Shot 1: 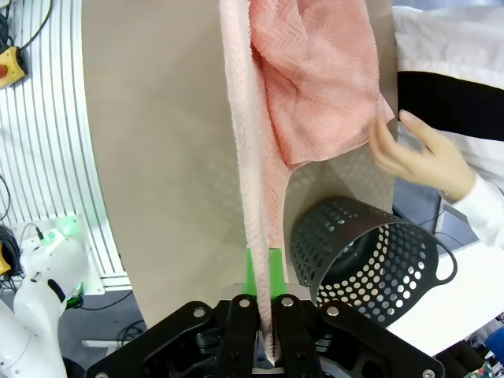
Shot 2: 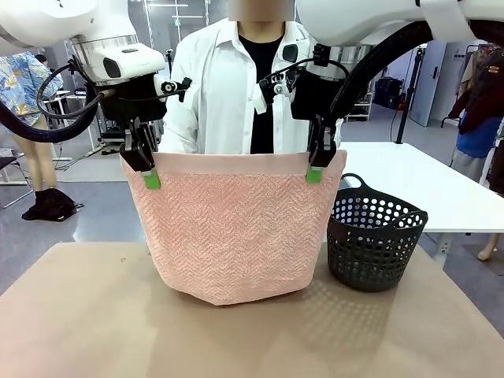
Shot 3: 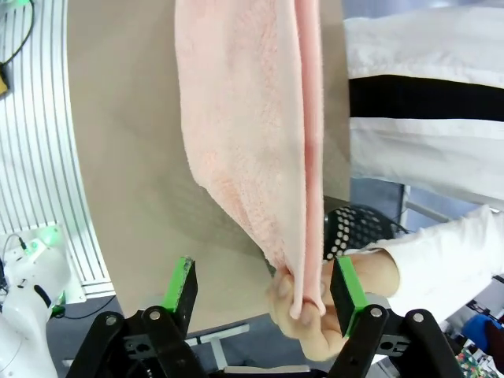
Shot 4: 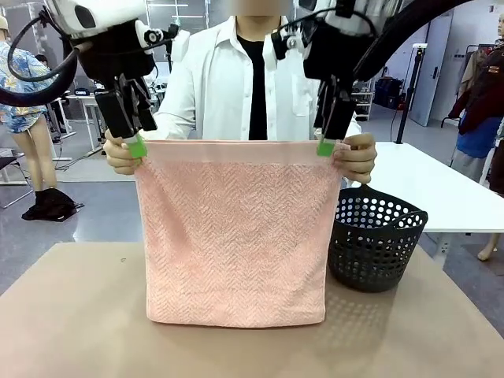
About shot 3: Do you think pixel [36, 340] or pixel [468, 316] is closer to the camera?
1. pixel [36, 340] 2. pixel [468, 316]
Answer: 1. pixel [36, 340]
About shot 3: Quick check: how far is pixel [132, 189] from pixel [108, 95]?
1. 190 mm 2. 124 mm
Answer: 1. 190 mm
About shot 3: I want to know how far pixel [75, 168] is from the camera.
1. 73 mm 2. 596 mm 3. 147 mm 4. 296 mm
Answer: 2. 596 mm
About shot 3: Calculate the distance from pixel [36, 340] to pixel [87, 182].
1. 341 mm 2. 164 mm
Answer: 1. 341 mm
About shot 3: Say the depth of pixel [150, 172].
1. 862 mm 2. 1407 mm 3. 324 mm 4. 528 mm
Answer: 4. 528 mm
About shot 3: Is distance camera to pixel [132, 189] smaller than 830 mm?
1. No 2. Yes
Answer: 2. Yes
